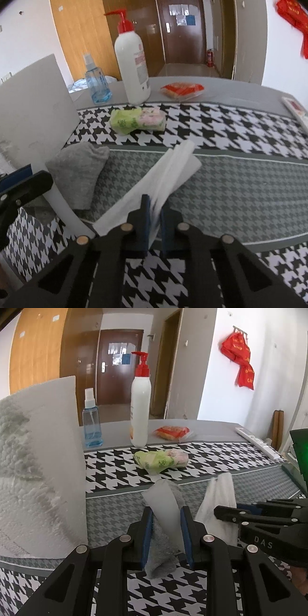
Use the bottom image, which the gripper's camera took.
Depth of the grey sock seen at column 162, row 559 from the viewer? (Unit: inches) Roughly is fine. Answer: Maybe 4 in.
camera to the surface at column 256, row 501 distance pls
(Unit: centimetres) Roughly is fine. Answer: Estimated at 20 cm.
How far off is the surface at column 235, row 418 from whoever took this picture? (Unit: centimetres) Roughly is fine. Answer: 143 cm or so.
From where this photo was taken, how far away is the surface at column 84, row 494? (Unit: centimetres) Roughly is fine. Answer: The depth is 18 cm.
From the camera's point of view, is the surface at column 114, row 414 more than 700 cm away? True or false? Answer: false
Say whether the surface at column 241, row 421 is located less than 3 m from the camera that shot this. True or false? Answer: true
